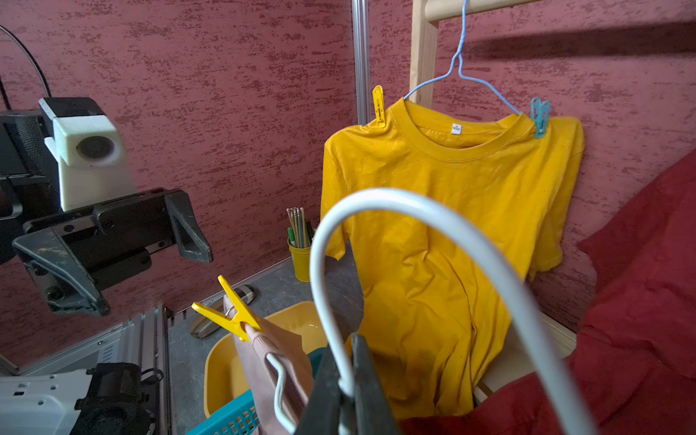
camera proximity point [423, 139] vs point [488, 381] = point [423, 139]
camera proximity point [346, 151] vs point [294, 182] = point [346, 151]
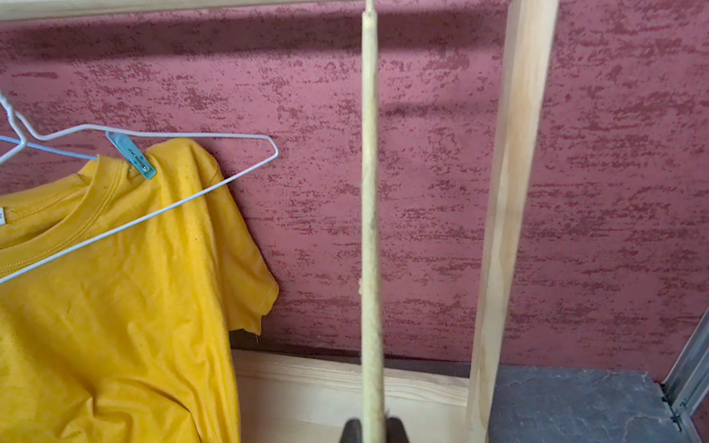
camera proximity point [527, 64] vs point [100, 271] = point [527, 64]
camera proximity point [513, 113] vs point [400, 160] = point [513, 113]
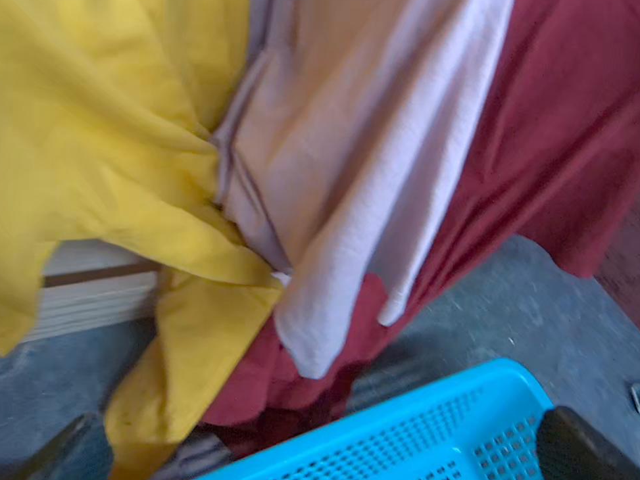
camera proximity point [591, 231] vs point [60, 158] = point [60, 158]
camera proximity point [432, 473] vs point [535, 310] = point [432, 473]
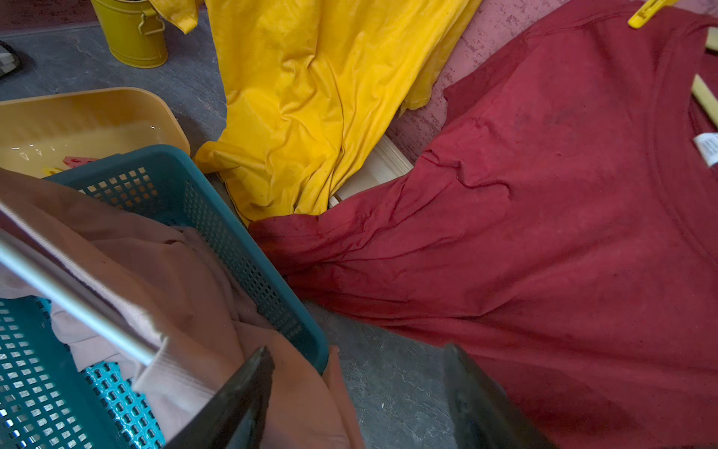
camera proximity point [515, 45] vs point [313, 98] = point [515, 45]
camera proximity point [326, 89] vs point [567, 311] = point [567, 311]
